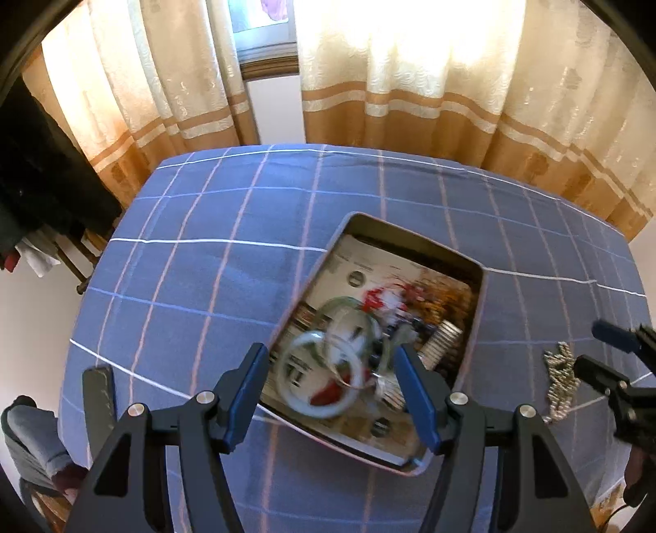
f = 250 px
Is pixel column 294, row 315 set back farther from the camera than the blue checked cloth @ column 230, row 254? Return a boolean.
false
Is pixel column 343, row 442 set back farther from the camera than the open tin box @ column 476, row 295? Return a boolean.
false
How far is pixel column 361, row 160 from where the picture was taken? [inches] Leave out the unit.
13.5
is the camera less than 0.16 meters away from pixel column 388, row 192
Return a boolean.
false
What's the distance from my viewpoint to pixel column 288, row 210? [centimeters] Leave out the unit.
30.4
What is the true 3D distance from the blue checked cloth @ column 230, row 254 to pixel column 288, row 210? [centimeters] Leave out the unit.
9.0
